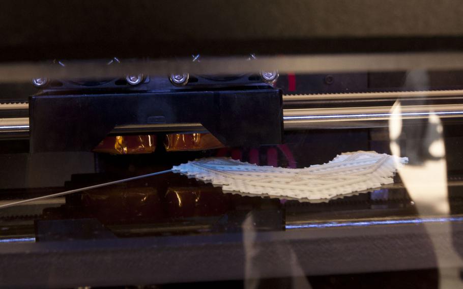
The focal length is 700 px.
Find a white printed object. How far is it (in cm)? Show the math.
Location: (298, 179)
Edges: (174, 171), (406, 161)
Apparent span = √((406 - 174)² + (171 - 161)²) = 232 px
True span ≈ 7.6 cm
Depth = focal length · true span / apparent span = 700 · 7.6 / 232 = 22.9 cm
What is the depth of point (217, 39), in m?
0.114
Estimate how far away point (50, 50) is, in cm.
11.4
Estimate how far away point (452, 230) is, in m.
0.173
